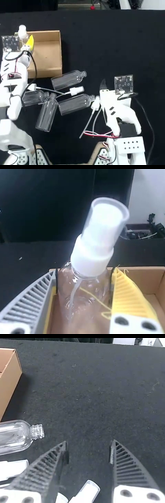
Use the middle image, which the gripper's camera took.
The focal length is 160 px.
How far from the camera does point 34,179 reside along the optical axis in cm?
40.6

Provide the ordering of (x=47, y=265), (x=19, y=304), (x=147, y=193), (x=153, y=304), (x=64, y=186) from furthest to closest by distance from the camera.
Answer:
(x=147, y=193), (x=64, y=186), (x=47, y=265), (x=153, y=304), (x=19, y=304)

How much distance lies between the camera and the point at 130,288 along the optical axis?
105mm

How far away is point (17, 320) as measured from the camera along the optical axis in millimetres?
79

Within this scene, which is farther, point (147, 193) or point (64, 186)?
point (147, 193)

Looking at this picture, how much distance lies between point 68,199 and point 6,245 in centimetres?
21.9

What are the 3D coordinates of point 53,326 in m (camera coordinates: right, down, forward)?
(-0.038, 0.098, 0.204)

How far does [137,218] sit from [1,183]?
4.771ft

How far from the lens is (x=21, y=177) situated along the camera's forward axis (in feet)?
1.314

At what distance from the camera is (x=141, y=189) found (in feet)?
4.768

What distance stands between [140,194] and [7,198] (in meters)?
1.335

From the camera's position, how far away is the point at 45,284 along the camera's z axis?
10.8 cm

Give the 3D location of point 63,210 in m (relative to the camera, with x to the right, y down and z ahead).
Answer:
(-0.059, -0.129, 0.490)

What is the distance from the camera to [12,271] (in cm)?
30.1

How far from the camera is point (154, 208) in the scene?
1.520 m

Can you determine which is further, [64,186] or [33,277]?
[64,186]

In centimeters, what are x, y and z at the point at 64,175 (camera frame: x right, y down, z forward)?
(-4.7, -19.9, 40.8)

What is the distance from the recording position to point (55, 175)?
40.3 cm

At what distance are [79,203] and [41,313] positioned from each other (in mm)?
432

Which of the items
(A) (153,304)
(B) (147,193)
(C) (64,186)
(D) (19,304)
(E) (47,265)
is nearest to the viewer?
(D) (19,304)

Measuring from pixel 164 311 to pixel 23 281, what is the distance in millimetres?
228

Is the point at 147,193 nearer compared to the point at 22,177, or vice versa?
the point at 22,177

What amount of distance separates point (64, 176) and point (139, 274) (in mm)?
327
